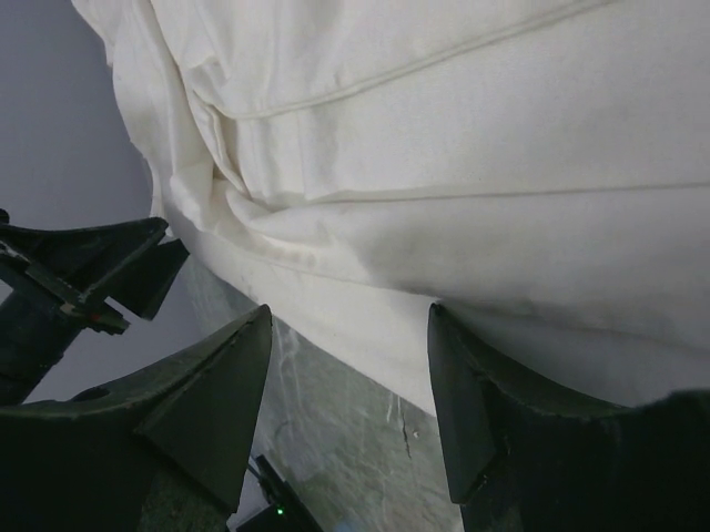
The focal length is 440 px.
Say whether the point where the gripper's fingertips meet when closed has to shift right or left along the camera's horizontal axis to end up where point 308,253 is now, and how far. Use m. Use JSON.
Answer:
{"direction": "left", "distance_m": 0.020}

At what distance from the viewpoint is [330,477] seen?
34.9 cm

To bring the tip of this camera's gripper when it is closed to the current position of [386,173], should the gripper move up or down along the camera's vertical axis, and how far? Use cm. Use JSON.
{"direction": "up", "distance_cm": 4.7}

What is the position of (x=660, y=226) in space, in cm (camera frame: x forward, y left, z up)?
(8.0, -5.5, 0.7)

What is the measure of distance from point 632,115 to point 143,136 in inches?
15.51

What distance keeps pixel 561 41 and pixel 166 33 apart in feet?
0.83

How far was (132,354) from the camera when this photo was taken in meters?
0.65

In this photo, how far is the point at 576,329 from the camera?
10.3cm

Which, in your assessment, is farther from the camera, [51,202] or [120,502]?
[51,202]

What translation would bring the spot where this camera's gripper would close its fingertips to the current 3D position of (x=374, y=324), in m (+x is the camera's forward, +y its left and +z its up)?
(0.030, -0.010, -0.006)

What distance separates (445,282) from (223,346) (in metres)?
0.07

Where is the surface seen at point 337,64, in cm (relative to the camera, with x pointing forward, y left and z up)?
(13.5, 0.8, 6.2)

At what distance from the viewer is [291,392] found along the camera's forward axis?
1.150ft

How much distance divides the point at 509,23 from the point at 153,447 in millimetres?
102

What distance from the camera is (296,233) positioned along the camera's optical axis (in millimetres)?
206

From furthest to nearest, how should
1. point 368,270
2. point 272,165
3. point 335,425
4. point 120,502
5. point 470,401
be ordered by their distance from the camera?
point 335,425 > point 272,165 > point 368,270 > point 470,401 > point 120,502

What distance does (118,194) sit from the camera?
59.7 cm

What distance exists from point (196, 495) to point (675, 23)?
0.388 feet

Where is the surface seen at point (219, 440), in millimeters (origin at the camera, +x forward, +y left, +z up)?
(97, 32, -40)

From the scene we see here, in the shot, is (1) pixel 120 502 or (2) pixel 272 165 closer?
(1) pixel 120 502

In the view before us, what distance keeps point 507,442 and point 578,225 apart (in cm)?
5.1

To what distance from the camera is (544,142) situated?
0.09 metres

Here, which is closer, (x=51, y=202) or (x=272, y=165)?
(x=272, y=165)

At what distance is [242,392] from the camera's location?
0.377 ft

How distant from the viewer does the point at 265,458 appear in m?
0.57

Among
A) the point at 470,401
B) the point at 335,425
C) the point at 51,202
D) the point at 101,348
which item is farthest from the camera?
the point at 101,348

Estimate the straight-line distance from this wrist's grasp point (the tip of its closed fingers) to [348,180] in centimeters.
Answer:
4.9
